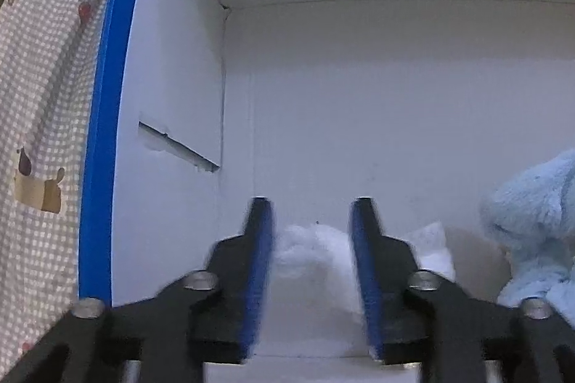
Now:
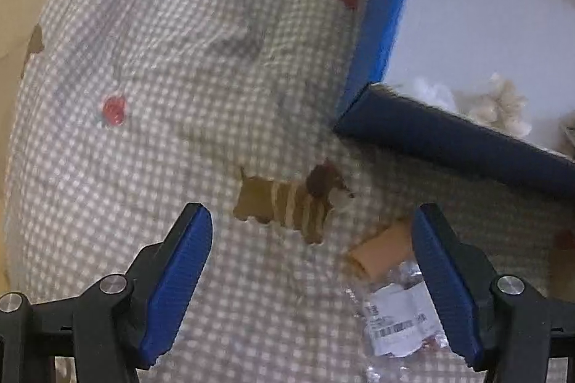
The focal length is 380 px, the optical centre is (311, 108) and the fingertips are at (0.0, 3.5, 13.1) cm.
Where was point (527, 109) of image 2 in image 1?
[442, 228]
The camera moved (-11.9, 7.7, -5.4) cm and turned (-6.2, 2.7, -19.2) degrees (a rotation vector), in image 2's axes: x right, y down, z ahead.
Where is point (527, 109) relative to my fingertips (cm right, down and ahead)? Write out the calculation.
Same point in image 1: (442, 228)
Lens distortion: too large to triangulate
Depth ≈ 24.9 cm
Right of the camera ≈ 16.0 cm
Down from the camera ≈ 0.0 cm
Offset = (right, down, depth) - fingertips = (16.0, 0.0, 24.9) - (0.0, 3.5, 13.1) = (16.0, -3.5, 11.8) cm
Between the fingers? no
